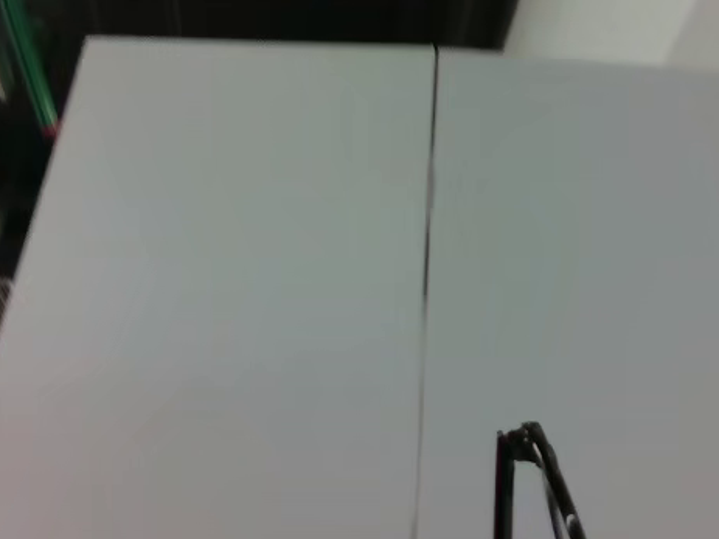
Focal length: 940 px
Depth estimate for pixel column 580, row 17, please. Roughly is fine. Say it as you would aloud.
two thousand five hundred thirty-three millimetres
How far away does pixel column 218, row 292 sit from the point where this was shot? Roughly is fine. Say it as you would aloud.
eight hundred ninety-seven millimetres
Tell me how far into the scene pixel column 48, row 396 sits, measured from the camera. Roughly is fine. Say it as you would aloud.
eight hundred sixty-one millimetres
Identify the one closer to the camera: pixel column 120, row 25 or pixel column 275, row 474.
pixel column 275, row 474
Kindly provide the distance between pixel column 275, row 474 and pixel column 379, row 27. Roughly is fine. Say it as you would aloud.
three thousand four hundred seventeen millimetres
